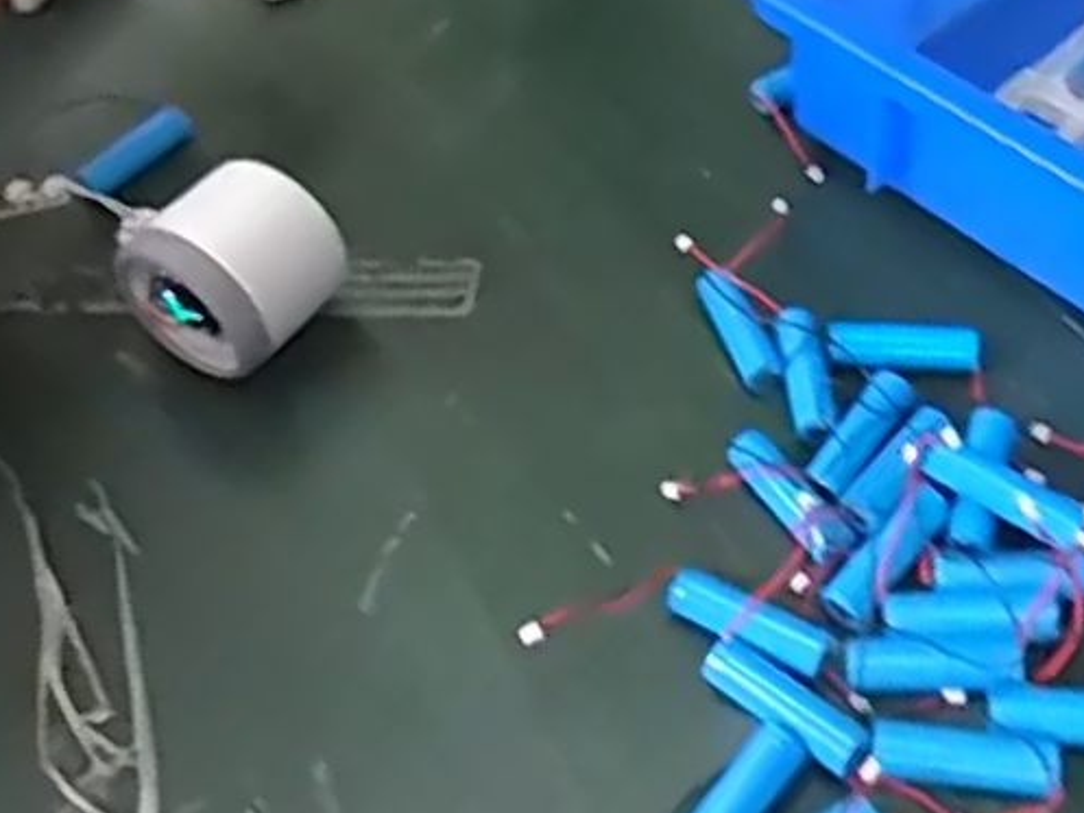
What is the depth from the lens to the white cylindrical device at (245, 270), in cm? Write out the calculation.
Edges: (152, 338), (305, 187)
Physical size across the line of sight ≈ 7.4 cm
Apparent size = √((305 − 152)² + (338 − 187)²) = 215 px
Focal length ≈ 1380 px
Distance = focal length × physical size / apparent size = 1380 × 7.4 / 215 = 47.5 cm
